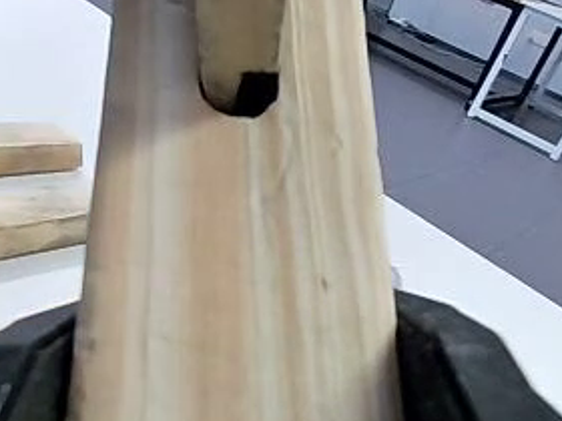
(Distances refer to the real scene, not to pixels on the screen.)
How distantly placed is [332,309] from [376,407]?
0.014 m

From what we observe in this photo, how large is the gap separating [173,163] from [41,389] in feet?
0.116

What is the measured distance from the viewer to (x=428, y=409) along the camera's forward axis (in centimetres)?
7.1

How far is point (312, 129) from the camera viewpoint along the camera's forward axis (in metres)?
0.093

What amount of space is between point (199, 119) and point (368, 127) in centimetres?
2.7

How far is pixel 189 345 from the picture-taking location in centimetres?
7.6

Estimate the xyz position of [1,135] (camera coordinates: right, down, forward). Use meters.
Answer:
(-0.168, -0.045, 0.361)

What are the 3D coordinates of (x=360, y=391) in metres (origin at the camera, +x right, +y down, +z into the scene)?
(0.010, 0.023, 0.076)

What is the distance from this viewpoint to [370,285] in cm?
8.4

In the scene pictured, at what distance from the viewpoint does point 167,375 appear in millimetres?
74

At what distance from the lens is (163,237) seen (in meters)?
0.082

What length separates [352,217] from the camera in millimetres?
88

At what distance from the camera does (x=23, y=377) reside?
67mm

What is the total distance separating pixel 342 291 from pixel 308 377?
1.3 cm

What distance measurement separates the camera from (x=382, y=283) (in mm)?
85

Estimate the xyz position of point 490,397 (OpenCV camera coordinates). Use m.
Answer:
(0.022, 0.020, 0.063)

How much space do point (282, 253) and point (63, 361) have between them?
0.032m

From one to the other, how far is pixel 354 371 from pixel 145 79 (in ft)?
0.174
